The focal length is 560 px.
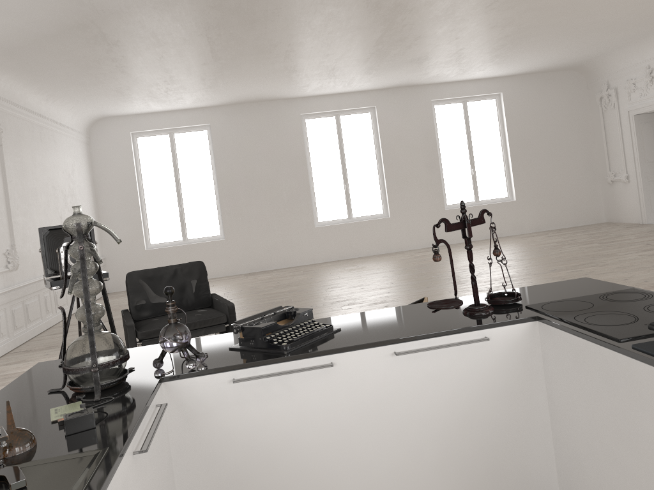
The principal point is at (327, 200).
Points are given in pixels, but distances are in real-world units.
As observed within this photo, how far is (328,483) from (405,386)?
0.46 meters

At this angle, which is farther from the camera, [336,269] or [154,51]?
[336,269]

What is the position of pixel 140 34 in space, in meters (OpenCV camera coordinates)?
(-2.36, -2.10, 7.16)

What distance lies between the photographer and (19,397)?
2008mm

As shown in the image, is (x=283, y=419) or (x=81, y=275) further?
(x=283, y=419)

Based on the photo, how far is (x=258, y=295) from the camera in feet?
30.5

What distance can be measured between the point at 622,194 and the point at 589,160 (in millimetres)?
1204

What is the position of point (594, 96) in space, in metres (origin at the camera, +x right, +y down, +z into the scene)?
(6.49, -2.52, 13.71)

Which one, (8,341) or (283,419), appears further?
(8,341)

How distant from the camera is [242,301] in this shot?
8930mm

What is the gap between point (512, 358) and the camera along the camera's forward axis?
2.22 metres

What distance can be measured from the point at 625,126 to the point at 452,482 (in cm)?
1256

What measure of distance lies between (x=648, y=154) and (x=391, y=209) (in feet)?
18.9

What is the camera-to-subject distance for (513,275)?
8137mm

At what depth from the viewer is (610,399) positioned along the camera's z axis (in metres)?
1.81

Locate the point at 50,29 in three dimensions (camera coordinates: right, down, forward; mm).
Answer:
(-3228, -1991, 6597)

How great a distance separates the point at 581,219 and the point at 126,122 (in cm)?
1095

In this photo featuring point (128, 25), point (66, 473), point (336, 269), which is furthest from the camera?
point (336, 269)

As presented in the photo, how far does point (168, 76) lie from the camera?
9495 millimetres

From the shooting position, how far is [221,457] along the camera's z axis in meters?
2.07

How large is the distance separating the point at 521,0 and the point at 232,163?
23.6 ft

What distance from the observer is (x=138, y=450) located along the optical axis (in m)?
1.58

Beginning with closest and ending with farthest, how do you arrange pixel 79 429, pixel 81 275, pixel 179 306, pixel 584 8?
pixel 79 429
pixel 81 275
pixel 179 306
pixel 584 8
